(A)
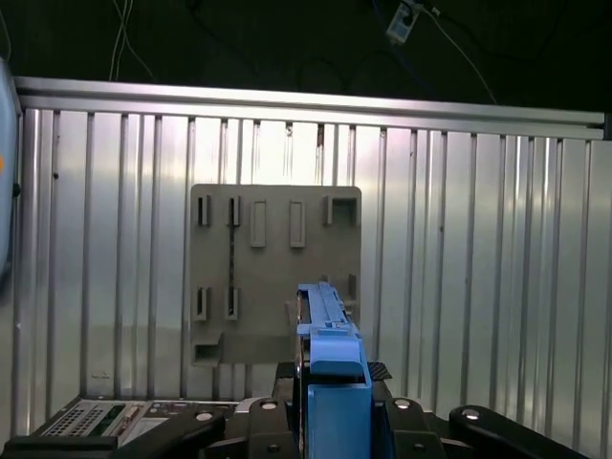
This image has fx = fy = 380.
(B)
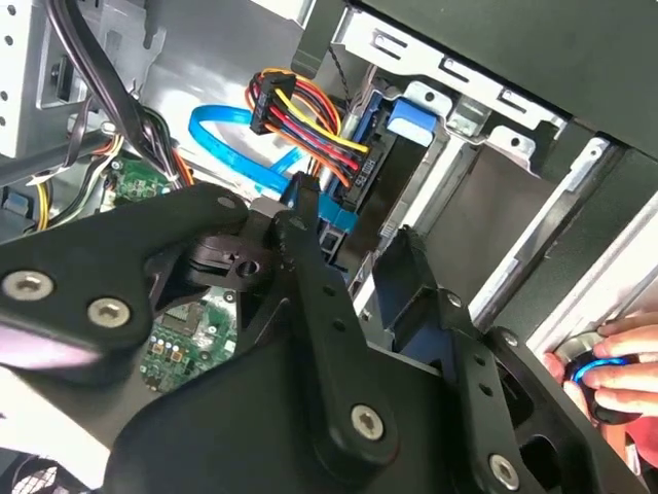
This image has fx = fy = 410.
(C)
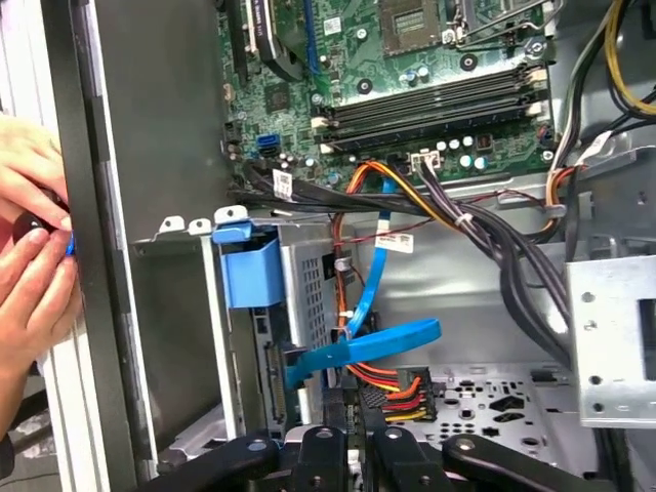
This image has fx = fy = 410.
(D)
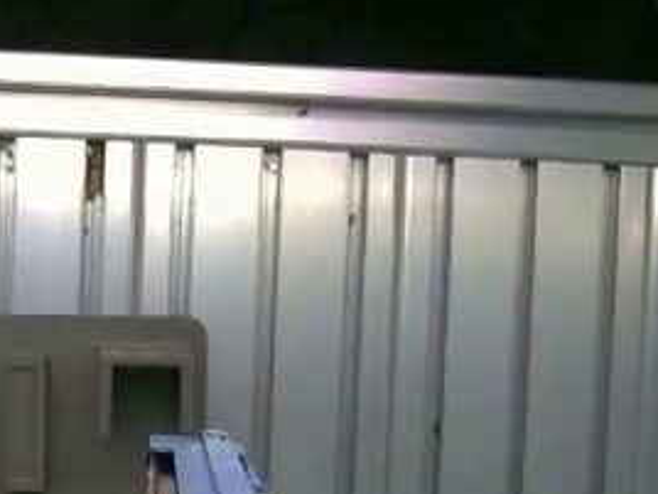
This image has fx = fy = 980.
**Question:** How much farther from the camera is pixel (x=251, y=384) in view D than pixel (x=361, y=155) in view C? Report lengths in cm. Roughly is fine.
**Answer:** 14 cm.

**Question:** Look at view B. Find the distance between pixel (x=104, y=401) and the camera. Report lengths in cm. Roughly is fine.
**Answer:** 6 cm.

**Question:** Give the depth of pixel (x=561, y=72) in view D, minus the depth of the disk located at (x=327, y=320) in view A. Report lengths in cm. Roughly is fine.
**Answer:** 123 cm.

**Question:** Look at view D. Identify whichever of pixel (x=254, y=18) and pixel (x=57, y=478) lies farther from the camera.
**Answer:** Pixel (x=254, y=18).

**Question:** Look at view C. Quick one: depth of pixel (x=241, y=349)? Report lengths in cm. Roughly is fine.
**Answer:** 20 cm.

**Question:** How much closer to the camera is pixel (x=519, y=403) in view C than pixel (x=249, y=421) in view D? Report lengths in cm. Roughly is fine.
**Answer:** 18 cm.

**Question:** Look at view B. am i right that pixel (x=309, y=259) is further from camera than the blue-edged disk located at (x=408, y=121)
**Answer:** No.

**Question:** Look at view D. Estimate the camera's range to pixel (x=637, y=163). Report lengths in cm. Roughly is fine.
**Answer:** 49 cm.

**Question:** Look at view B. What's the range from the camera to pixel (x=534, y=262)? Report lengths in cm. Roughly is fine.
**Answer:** 15 cm.

